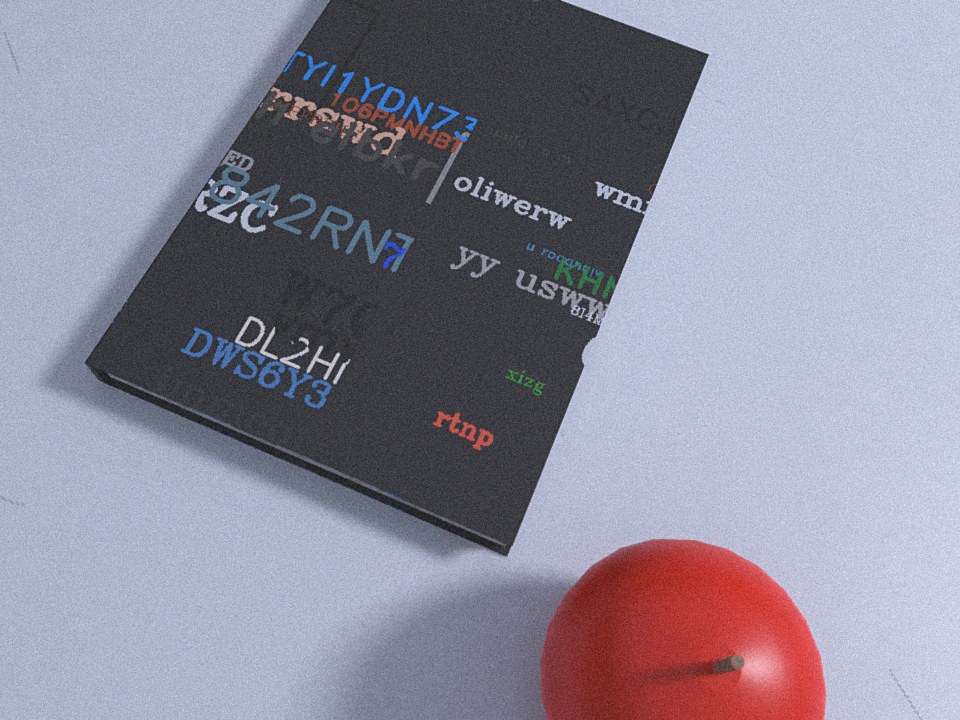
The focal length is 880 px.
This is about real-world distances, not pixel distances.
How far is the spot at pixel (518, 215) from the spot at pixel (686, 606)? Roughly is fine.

13 cm

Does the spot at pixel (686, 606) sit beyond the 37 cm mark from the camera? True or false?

false

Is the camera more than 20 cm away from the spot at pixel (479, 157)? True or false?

true

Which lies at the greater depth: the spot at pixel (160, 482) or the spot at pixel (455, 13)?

the spot at pixel (455, 13)

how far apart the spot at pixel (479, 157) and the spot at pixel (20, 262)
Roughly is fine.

14 cm

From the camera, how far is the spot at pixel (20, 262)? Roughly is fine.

25 cm

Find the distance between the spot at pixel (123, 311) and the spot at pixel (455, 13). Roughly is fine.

14 cm

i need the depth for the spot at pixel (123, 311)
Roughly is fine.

23 cm

